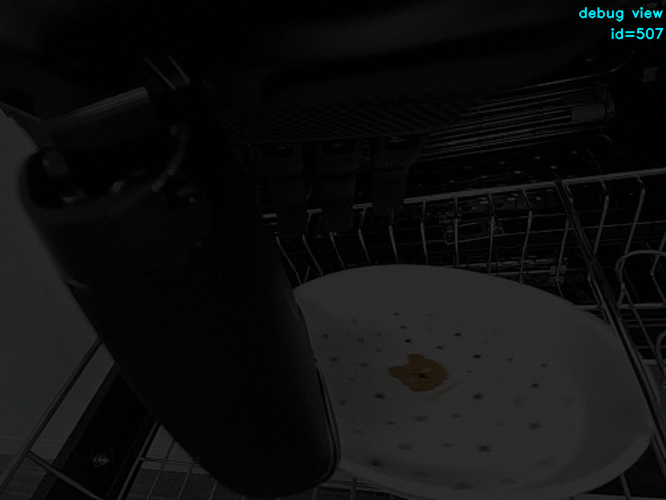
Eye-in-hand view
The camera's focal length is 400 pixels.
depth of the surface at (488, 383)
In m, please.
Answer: 0.240
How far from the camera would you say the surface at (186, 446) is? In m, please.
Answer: 0.073
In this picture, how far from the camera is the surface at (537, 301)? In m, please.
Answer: 0.262
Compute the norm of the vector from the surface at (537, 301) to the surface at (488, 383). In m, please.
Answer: 0.064
